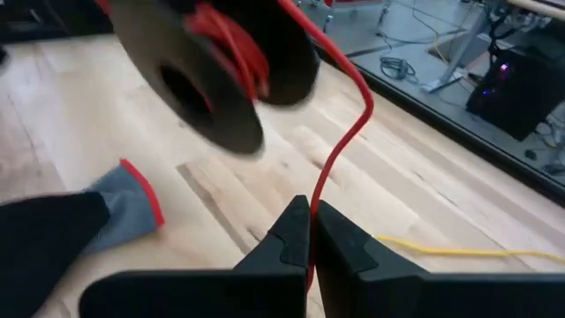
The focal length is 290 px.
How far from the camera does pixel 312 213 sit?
92 mm

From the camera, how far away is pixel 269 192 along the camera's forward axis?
0.29m

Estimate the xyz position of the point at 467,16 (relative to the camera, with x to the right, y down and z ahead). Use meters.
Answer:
(2.504, -1.965, 3.851)

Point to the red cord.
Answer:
(336, 151)

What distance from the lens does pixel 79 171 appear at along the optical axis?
0.27 metres

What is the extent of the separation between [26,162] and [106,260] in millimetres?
137

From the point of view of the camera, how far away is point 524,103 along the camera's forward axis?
195.6cm

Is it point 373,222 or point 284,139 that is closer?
point 373,222

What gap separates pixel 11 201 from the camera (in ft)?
0.71

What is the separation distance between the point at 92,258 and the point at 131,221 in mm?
37

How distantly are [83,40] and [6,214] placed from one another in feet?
1.11

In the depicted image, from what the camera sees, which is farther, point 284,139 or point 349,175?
point 284,139

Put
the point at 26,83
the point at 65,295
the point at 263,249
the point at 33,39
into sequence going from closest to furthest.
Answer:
the point at 263,249 < the point at 65,295 < the point at 26,83 < the point at 33,39

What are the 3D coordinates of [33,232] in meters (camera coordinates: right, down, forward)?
(-0.182, 0.052, 0.204)

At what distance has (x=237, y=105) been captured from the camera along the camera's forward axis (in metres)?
0.09

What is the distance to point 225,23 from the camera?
0.09m

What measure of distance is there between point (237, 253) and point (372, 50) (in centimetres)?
290.6

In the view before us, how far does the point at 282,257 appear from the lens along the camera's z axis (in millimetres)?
62
